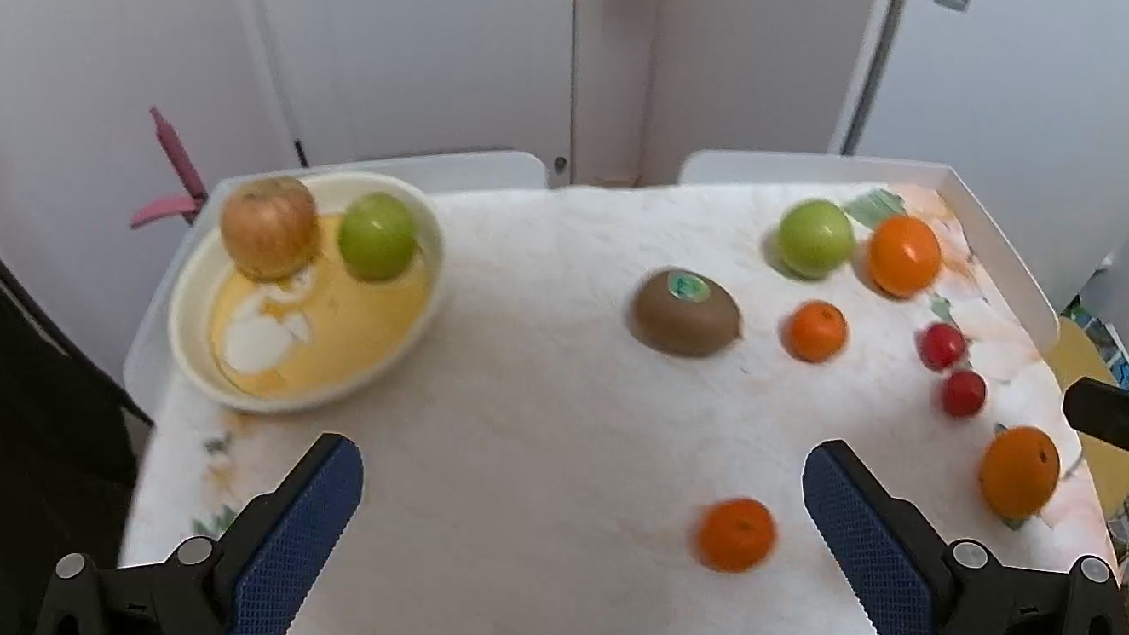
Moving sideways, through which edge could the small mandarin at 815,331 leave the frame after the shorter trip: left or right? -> right
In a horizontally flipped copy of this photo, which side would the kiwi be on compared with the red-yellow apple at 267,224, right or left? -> left
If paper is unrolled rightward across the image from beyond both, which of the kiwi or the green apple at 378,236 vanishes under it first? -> the green apple
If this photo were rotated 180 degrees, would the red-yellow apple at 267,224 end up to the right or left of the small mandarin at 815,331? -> right
